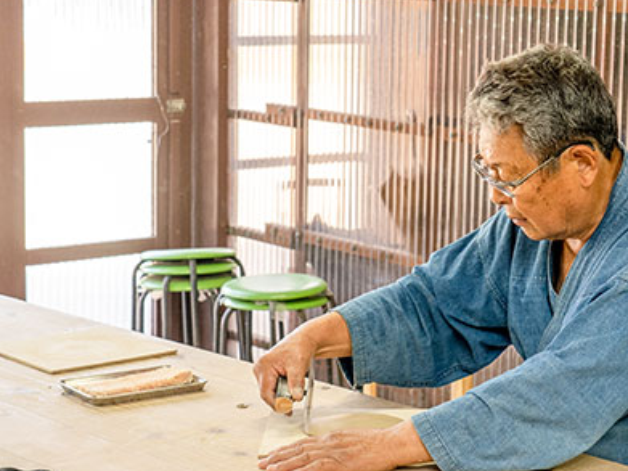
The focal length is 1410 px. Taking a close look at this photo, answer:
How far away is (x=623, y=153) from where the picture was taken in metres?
2.14

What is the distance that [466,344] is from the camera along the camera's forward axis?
2.40 meters

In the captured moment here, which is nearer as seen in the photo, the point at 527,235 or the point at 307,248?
the point at 527,235

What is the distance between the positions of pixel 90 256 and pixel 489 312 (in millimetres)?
2680

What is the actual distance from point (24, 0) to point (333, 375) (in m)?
1.57

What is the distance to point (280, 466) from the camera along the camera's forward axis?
190cm

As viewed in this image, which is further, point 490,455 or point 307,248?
point 307,248

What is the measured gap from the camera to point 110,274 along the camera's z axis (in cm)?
489

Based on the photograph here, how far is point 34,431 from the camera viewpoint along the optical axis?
208 cm

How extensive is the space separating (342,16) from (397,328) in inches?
87.4

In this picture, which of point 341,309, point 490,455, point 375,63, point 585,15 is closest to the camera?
point 490,455

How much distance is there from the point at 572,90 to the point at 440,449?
0.54m

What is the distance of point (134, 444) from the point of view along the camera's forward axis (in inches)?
79.9

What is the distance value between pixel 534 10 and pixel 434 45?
1.31 ft

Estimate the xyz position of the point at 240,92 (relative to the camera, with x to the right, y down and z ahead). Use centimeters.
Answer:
(-25, -49, 487)

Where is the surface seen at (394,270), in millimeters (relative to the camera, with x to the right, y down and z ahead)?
(247, 109, 4337)

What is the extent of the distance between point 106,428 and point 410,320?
56 centimetres

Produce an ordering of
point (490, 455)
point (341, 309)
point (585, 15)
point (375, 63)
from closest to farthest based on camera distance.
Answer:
point (490, 455)
point (341, 309)
point (585, 15)
point (375, 63)

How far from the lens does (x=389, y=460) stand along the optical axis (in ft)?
6.25

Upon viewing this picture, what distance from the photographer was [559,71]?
2.02 m

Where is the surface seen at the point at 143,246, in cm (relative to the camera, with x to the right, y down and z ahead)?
(-60, 4, 496)

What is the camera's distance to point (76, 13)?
4.67 meters

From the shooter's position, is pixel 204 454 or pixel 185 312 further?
pixel 185 312
